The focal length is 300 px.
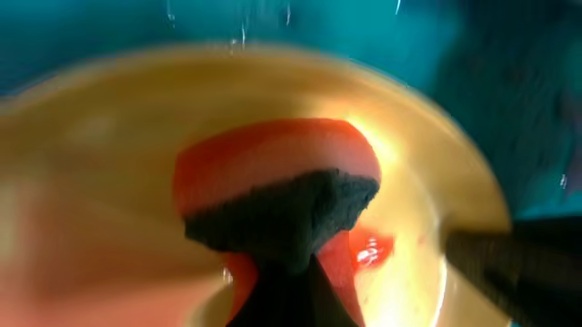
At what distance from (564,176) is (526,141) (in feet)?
0.093

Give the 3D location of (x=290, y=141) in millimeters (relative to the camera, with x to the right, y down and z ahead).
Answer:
(-1, -7, 85)

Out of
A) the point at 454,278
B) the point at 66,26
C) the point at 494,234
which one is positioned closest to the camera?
the point at 66,26

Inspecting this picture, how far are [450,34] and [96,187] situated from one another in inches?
4.45

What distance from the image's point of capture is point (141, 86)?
0.073 meters

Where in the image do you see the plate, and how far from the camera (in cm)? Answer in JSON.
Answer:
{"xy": [100, 173], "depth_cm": 7.9}

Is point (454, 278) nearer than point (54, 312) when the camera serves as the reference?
No

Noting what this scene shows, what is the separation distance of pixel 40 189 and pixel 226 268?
55mm

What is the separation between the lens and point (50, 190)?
0.253 feet

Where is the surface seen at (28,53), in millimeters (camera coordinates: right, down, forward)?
(-64, -27, 70)

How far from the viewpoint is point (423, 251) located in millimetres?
110

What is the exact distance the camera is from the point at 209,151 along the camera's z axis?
8.4 cm

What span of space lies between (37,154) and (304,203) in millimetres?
69

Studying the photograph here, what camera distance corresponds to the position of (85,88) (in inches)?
2.77

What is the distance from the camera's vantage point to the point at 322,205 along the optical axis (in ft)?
0.276

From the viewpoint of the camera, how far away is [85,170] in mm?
78

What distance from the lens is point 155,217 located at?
0.086 metres
